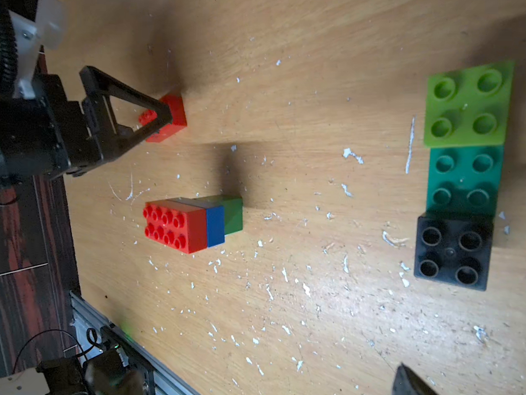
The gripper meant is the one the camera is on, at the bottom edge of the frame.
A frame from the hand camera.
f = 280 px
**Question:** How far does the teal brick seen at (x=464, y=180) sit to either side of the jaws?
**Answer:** The left-right offset of the teal brick seen at (x=464, y=180) with respect to the end effector is 10.3 cm to the right.

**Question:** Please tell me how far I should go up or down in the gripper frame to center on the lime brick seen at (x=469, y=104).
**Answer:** In the gripper's own frame, the vertical correction needed to align with the lime brick seen at (x=469, y=104) is 7.6 cm up.

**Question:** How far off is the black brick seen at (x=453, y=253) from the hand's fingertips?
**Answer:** The black brick seen at (x=453, y=253) lies roughly 10.8 cm from the fingertips.

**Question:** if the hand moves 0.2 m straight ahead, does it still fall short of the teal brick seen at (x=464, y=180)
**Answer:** Nope

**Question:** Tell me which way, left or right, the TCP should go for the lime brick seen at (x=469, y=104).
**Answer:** Relative to my fingers, the lime brick seen at (x=469, y=104) is on my right.

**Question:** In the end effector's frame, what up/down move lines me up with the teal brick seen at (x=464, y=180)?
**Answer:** In the tool frame, the vertical correction needed to align with the teal brick seen at (x=464, y=180) is 4.2 cm up.

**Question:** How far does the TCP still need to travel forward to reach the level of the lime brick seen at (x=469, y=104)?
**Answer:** Along the gripper's pointing direction, the lime brick seen at (x=469, y=104) lies ahead of the fingertips by 7.1 cm.

